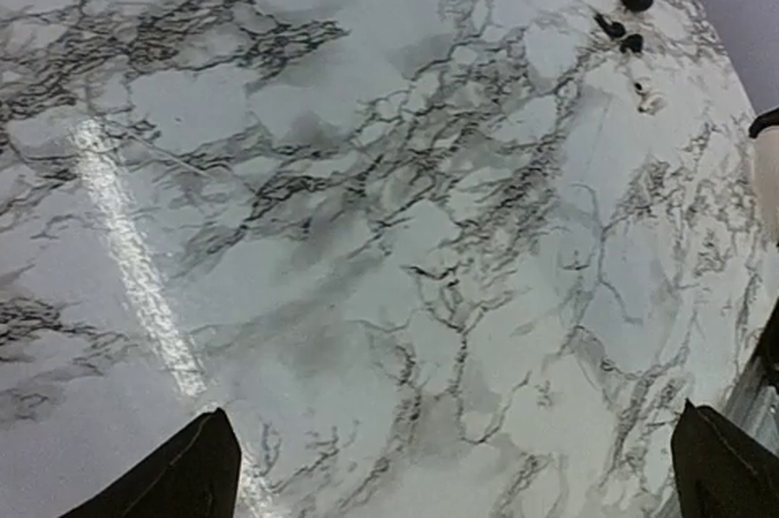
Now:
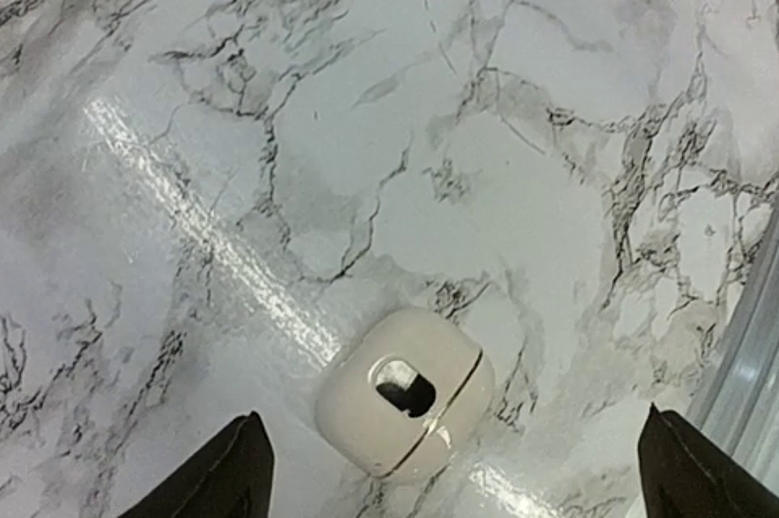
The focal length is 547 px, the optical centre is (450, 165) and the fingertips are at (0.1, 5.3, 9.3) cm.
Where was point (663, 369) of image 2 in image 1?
out of view
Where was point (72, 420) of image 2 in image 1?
[301, 504]
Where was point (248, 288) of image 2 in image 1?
[433, 439]
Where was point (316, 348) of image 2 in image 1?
[459, 483]
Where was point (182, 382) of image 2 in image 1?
[383, 490]
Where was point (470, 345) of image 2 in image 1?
[533, 494]
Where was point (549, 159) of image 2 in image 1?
[595, 391]
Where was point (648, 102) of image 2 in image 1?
[653, 363]
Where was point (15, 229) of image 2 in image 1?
[289, 364]
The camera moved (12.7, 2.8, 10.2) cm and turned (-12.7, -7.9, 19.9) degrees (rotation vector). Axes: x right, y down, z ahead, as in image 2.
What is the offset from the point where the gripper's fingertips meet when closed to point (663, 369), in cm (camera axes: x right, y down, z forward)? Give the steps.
Same point in image 1: out of view, so can't triangulate
Estimated depth ~ 21.0 cm
Right of the camera ~ 9.1 cm
Down from the camera ~ 8.7 cm
Offset = (right, down, depth) - fingertips = (9.1, 8.7, 21.0) - (0.1, 5.3, 9.3) = (9.0, 3.4, 11.7) cm
Would closing now pinch that exact spot? no
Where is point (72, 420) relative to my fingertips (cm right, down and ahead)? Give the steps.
Same point in image 1: (301, 504)
Lens distortion: too large to triangulate
Estimated depth ~ 12.8 cm
Right of the camera ~ -11.7 cm
Down from the camera ~ 7.9 cm
Offset = (right, down, depth) - fingertips = (-11.7, 7.9, 12.8) - (0.1, 5.3, 9.3) = (-11.8, 2.6, 3.5) cm
Would closing now pinch that exact spot? no
